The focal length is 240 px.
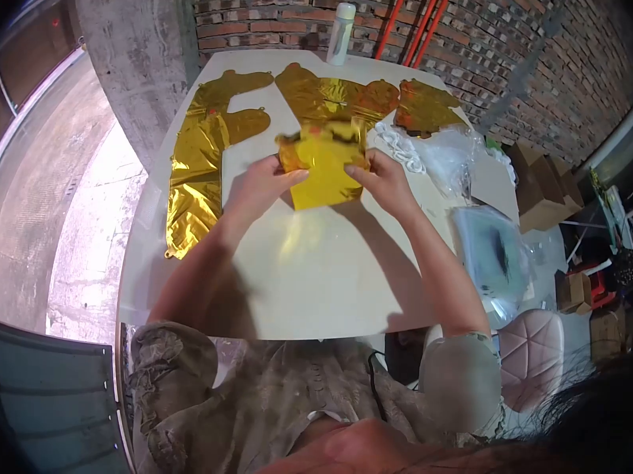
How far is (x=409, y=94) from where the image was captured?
27.49 inches

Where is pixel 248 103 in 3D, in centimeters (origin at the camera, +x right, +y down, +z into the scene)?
(-18.9, -36.6, 57.7)

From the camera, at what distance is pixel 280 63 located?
677 mm

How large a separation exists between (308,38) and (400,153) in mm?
694

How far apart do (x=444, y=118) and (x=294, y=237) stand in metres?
0.66

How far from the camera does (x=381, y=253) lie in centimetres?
98.3

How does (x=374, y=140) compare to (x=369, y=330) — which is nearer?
(x=369, y=330)

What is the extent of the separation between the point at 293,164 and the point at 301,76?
0.50 metres

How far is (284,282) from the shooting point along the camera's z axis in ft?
1.34

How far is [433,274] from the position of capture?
13.06 inches

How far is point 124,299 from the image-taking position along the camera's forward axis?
1.221ft

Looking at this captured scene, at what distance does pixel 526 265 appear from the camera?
1.521 ft

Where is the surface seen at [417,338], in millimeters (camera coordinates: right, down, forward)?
(451, 465, 964)

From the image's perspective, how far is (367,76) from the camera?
0.71 metres

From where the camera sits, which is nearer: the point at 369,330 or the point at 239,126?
the point at 369,330

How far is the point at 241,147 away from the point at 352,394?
533 mm

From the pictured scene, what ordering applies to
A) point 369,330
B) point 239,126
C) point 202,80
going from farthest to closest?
point 202,80
point 239,126
point 369,330

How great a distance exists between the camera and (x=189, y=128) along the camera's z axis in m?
0.52

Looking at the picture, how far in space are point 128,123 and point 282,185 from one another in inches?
46.06

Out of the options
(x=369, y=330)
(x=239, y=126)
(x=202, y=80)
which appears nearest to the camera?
(x=369, y=330)

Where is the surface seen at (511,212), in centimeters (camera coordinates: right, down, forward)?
(55.1, -6.4, 52.4)

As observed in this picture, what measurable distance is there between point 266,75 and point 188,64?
411 mm
